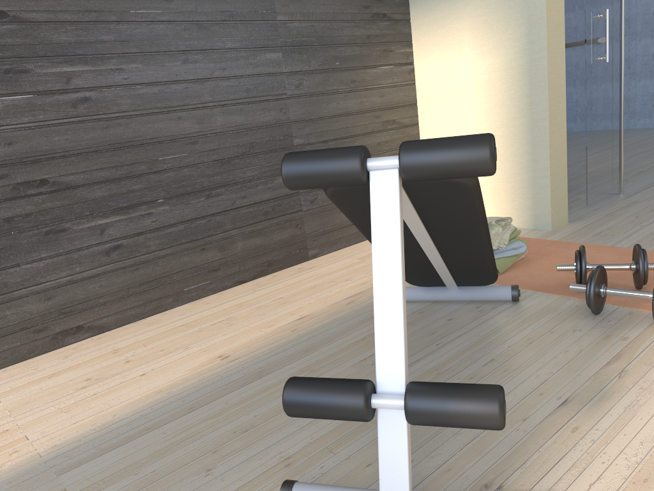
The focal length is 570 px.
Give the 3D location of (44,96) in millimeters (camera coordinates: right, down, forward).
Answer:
(-1093, -577, 2190)

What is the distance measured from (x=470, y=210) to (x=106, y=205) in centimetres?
164

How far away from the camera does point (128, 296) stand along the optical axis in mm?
2502

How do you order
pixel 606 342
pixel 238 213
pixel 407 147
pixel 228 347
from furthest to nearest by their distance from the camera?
pixel 238 213 > pixel 228 347 > pixel 606 342 > pixel 407 147

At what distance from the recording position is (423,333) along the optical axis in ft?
6.69

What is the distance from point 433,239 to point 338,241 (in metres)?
1.70

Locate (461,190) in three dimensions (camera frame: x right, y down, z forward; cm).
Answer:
(29, -12, 124)

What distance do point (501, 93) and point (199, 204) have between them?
178cm

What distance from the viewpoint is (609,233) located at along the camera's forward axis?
9.77 feet

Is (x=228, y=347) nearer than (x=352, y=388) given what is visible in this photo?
No

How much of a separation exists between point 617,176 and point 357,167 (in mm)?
3207

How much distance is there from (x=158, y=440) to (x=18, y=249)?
1086 mm

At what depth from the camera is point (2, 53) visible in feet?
6.83

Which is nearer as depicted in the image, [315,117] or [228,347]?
[228,347]

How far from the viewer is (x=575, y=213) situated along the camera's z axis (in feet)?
11.4

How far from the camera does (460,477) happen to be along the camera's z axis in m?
1.27

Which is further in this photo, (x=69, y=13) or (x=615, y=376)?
(x=69, y=13)

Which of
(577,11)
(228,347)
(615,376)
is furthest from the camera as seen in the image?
(577,11)

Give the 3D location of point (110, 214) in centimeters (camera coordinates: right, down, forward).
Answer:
(-92, -13, 241)

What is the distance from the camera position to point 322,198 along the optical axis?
10.5ft

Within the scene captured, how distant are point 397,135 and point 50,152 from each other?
2042 millimetres

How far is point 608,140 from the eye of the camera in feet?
11.8

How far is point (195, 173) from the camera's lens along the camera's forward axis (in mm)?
2647
